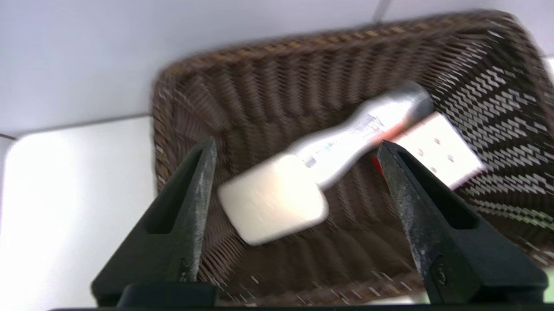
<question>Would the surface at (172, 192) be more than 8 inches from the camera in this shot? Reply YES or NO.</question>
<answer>NO</answer>
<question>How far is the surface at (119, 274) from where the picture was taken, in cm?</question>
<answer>6.3 centimeters</answer>
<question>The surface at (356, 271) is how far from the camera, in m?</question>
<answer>0.207 meters</answer>
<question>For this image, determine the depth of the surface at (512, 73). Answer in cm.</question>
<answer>22.3 centimeters</answer>
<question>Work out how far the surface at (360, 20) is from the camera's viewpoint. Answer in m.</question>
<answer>0.221 meters</answer>
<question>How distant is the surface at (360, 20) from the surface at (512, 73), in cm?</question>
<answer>13.0 centimeters</answer>
